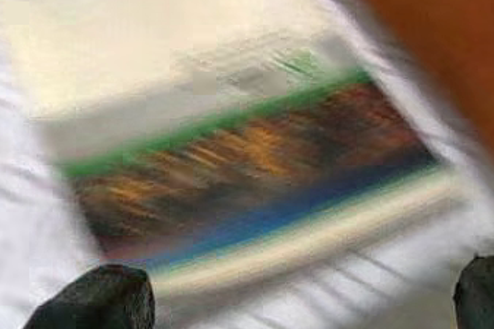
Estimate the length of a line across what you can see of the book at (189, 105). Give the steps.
True span ≈ 19.5 cm
Opposite edges: (53, 156), (348, 46)
Span in the image = √((348 − 53)² + (156 − 46)²) = 315 px
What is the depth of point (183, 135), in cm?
32.9
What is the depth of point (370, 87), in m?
0.363
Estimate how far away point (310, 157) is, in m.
0.330
